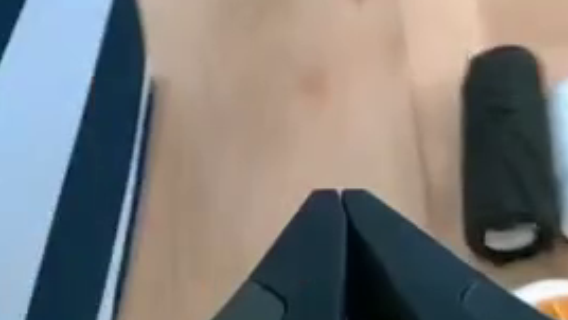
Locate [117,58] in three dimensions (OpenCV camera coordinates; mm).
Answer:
(-81, -50, 328)

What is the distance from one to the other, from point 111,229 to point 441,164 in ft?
0.539

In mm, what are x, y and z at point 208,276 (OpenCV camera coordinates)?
(-36, 54, 330)

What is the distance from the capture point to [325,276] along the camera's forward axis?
77 mm

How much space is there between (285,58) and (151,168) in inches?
4.11

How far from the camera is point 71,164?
262mm

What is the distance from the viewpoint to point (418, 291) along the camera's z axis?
0.073m

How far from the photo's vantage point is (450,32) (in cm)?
40.5

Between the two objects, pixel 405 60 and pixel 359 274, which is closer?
pixel 359 274

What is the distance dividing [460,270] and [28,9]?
0.616 ft

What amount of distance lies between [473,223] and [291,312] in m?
0.243

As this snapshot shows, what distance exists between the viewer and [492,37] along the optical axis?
1.305ft

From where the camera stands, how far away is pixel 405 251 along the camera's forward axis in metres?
0.084

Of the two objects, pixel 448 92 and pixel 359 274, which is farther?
pixel 448 92

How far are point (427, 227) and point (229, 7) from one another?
20.4 cm

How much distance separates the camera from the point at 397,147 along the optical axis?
1.180 ft

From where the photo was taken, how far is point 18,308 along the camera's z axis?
218mm

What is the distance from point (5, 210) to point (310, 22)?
0.857 ft

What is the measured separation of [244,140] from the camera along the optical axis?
0.376 metres

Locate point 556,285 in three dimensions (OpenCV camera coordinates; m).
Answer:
(0.103, 0.047, 0.267)
